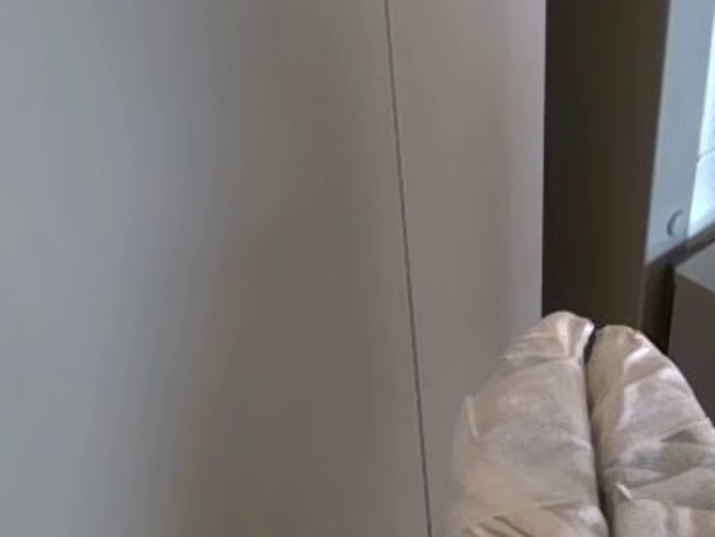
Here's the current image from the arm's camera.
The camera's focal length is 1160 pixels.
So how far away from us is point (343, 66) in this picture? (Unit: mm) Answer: About 339 mm
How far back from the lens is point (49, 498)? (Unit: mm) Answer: About 332 mm
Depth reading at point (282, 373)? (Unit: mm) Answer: About 375 mm
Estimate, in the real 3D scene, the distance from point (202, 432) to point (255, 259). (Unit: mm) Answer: About 58 mm
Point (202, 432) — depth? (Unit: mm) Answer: About 362 mm
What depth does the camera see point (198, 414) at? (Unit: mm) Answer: About 358 mm
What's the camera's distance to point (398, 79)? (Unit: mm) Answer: About 359 mm
